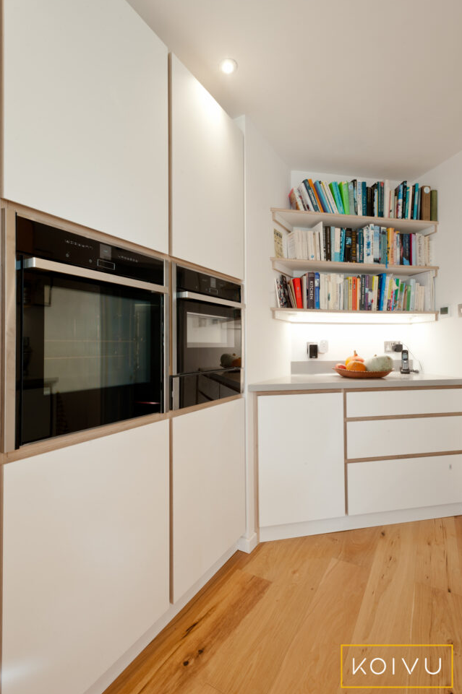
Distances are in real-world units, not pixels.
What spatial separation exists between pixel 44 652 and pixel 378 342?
2783mm

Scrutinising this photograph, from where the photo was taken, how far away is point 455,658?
137 cm

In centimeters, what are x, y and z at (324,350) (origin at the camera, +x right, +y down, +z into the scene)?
(72, 3, 289)

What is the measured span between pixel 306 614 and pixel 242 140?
2.38m

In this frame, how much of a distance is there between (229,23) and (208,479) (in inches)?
77.5

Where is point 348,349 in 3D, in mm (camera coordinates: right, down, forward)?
(937, 23, 2969)

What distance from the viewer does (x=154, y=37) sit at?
141 cm

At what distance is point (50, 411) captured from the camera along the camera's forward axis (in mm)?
999

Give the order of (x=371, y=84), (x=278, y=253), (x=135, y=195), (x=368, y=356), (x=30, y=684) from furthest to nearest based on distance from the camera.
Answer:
(x=368, y=356) → (x=278, y=253) → (x=371, y=84) → (x=135, y=195) → (x=30, y=684)

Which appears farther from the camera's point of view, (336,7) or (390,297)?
(390,297)

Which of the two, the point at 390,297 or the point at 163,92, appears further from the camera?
the point at 390,297

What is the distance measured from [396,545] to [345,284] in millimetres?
1658

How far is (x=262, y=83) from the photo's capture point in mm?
1883

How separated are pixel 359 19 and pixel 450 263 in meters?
1.71

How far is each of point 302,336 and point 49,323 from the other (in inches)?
84.3

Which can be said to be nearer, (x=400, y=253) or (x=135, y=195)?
(x=135, y=195)

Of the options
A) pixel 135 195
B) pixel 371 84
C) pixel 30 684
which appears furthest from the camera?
pixel 371 84

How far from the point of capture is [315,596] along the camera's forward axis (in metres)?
1.71

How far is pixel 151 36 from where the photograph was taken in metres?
1.40

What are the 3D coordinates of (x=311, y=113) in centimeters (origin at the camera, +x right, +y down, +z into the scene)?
(46, -134, 213)

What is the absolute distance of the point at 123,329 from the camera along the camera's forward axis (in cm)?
127

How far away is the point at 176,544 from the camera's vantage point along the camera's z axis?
151 centimetres

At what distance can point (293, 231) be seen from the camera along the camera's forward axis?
2615 mm
